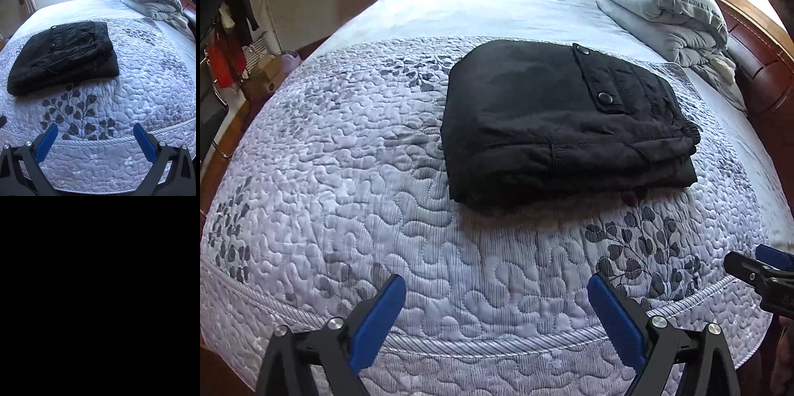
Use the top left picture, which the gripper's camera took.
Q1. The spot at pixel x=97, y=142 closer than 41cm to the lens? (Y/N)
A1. Y.

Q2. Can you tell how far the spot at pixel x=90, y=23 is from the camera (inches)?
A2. Around 8.1in.

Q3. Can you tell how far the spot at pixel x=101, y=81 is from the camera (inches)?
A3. Around 9.5in.

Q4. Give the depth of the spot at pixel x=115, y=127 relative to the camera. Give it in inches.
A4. Around 8.2in.

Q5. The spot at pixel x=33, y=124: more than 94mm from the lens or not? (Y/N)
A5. Y.

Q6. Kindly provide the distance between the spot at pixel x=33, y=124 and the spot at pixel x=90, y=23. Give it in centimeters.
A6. Around 33.3cm.

